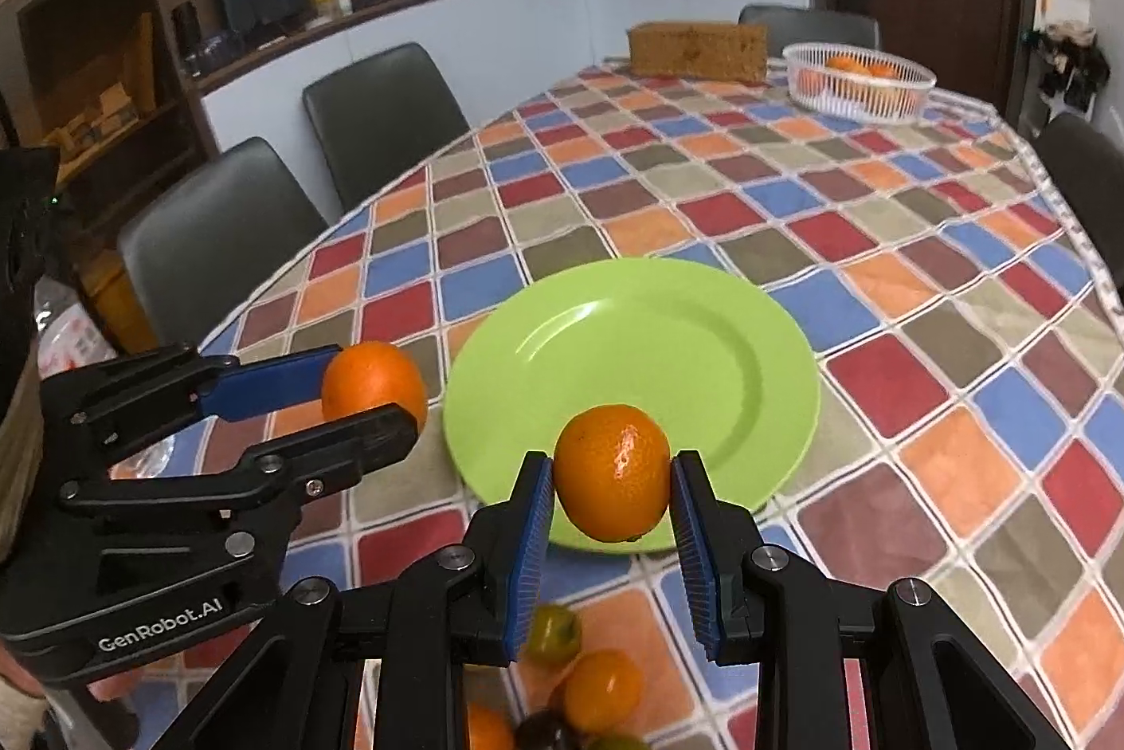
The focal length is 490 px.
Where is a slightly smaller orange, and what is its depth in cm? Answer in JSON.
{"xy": [614, 473], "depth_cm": 10.5}
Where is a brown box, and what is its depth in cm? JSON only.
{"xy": [696, 51], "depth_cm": 77.4}
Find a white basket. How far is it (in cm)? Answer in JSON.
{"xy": [859, 83], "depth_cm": 56.8}
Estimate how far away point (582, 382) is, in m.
0.302
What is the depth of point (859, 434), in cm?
25.4
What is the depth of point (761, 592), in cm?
7.1
